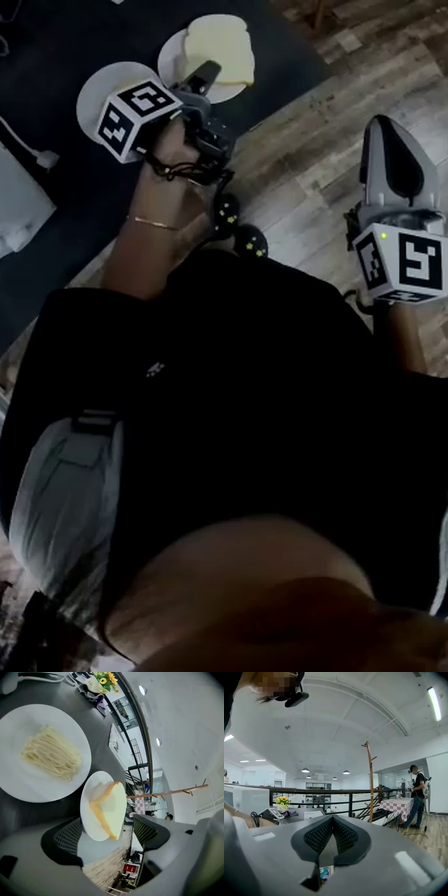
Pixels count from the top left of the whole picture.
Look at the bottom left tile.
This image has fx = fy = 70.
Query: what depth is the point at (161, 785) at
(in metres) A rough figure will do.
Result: Its depth is about 4.53 metres.
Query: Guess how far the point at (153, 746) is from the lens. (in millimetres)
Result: Around 4484 millimetres.
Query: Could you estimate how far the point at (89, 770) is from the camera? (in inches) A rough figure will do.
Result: About 4 inches from the camera.
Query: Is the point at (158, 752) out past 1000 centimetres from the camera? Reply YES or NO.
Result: NO
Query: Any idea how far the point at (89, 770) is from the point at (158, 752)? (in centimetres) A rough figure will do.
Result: Looks like 580 centimetres.
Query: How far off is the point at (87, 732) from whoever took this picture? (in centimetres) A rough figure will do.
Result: Somewhere near 14 centimetres.
